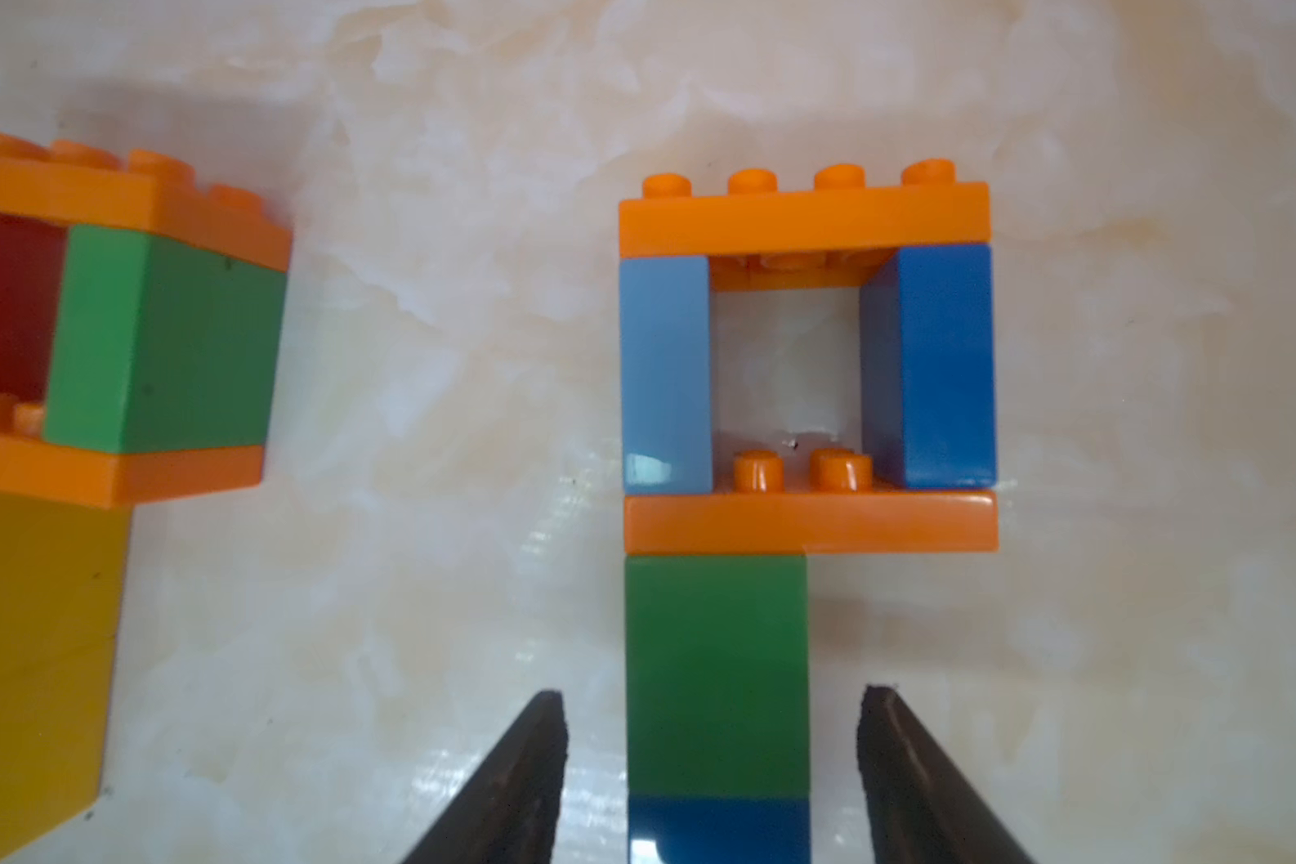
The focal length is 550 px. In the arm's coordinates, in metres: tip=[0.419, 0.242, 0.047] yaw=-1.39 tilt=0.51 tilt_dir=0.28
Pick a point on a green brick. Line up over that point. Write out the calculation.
Green brick: at (717, 614)
Spot straight below the gripper: (711, 725)
Error right in the picture ≈ 0.000 m
Error up in the picture ≈ 0.019 m
Picture right, in the arm's axes = (cos(yaw), sin(yaw)) = (cos(-1.39), sin(-1.39)) = (0.180, -0.984)
Picture up, in the arm's axes = (-sin(yaw), cos(yaw)) = (0.984, 0.180)
Move = error right * picture right + error up * picture up = 0.000 * (0.180, -0.984) + 0.019 * (0.984, 0.180) = (0.019, 0.003) m
Target = tip + move = (0.419, 0.242) + (0.019, 0.003) = (0.438, 0.245) m
Distance to move = sqrt(0.019^2 + 0.003^2) = 0.019 m
Already lined up (within 0.02 m)? 0.019 < 0.02, so yes
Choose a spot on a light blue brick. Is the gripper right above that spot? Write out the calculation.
Light blue brick: at (668, 405)
Spot straight below the gripper: (711, 725)
Error right in the picture ≈ -0.008 m
Error up in the picture ≈ 0.052 m
Picture right, in the arm's axes = (cos(yaw), sin(yaw)) = (cos(-1.39), sin(-1.39)) = (0.180, -0.984)
Picture up, in the arm's axes = (-sin(yaw), cos(yaw)) = (0.984, 0.180)
Move = error right * picture right + error up * picture up = -0.008 * (0.180, -0.984) + 0.052 * (0.984, 0.180) = (0.050, 0.017) m
Target = tip + move = (0.419, 0.242) + (0.050, 0.017) = (0.469, 0.259) m
Distance to move = sqrt(0.050^2 + 0.017^2) = 0.053 m
Lined up (within 0.02 m)? 0.053 >= 0.02, so no
